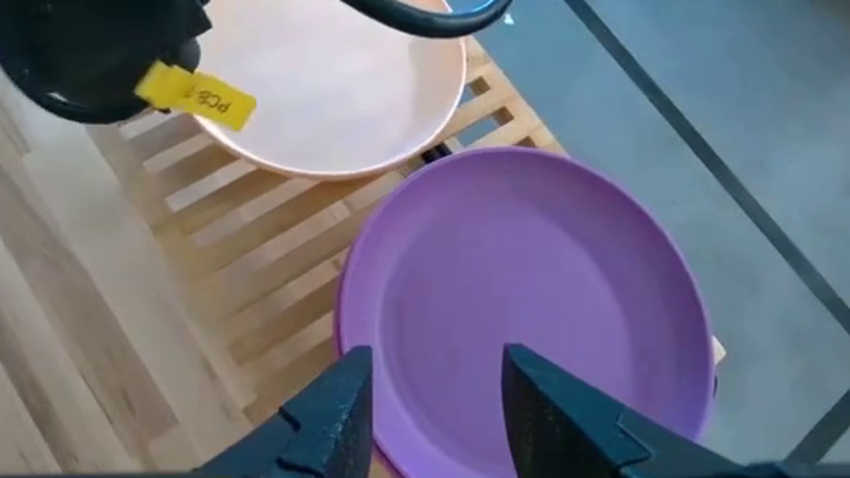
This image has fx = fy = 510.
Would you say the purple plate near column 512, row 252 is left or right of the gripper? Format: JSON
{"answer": "right"}
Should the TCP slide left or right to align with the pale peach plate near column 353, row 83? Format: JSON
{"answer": "left"}
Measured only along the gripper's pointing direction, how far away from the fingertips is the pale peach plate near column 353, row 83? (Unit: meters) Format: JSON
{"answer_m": 0.261}
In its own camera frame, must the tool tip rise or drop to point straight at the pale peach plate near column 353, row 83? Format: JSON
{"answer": "up"}
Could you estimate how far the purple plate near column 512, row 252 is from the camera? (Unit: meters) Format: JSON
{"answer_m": 0.283}
